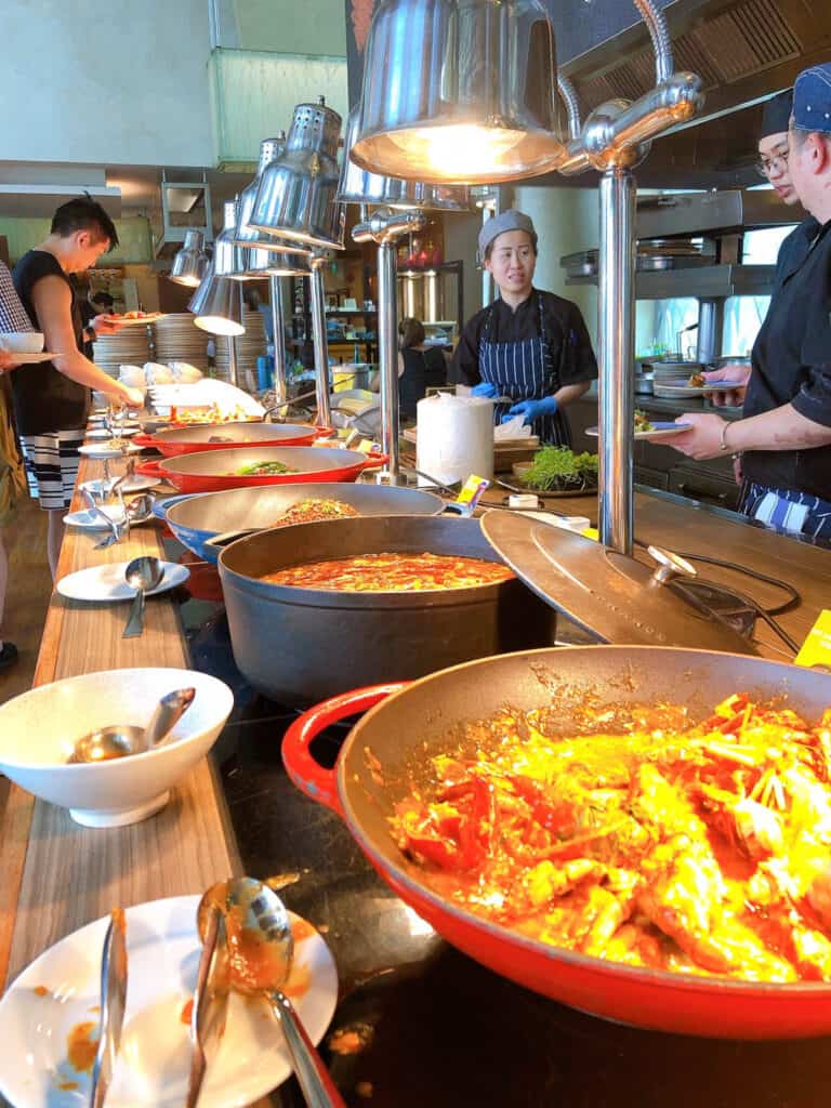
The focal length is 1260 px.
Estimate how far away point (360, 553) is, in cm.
162.4
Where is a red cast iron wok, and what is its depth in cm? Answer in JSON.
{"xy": [234, 460], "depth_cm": 235.3}
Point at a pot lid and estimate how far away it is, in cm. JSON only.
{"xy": [608, 587], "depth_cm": 127.3}
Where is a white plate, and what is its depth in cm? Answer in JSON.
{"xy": [114, 582], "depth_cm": 174.4}
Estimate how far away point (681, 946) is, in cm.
96.8
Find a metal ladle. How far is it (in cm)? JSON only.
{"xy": [134, 735], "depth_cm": 122.2}
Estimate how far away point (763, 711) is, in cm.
115.3
